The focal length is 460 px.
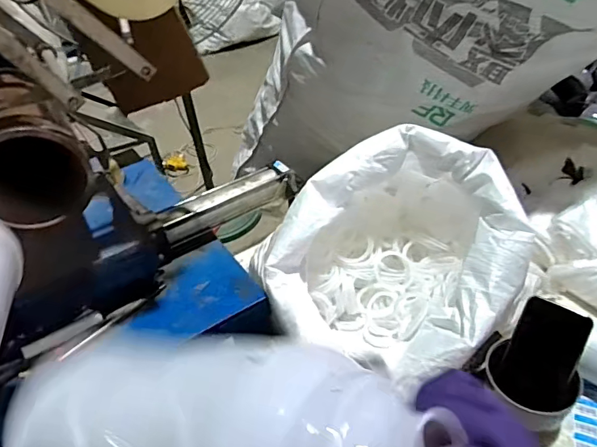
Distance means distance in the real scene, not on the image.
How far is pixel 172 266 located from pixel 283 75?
513 mm

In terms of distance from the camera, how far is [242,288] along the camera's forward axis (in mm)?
748

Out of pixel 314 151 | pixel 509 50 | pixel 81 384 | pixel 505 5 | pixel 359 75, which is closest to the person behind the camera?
pixel 81 384

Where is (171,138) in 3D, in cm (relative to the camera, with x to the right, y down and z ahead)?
(-70.5, -47.0, 252.4)

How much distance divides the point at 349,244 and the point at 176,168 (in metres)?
1.699

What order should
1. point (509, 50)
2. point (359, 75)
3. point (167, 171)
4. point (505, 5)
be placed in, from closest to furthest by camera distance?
point (505, 5) < point (509, 50) < point (359, 75) < point (167, 171)

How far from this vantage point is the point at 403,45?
828mm

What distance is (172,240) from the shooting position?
2.577 feet

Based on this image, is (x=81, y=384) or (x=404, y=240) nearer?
(x=81, y=384)

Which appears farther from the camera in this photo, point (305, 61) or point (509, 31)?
point (305, 61)

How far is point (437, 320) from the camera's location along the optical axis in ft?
2.025

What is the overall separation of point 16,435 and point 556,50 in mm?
925

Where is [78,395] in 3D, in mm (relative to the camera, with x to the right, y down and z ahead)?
(-181, 141, 374)

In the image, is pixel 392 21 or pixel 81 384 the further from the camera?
pixel 392 21

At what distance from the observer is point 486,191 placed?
0.647 meters

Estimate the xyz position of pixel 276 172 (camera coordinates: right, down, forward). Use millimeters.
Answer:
(-41, -96, 863)

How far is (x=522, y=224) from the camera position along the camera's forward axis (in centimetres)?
60.1

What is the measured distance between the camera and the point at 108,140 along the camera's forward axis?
223.4cm

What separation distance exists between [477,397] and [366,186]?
1.493ft

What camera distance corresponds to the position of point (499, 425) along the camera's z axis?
0.833 feet

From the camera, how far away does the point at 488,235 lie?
610 millimetres

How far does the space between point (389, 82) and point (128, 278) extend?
595mm

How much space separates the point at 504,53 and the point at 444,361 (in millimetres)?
548
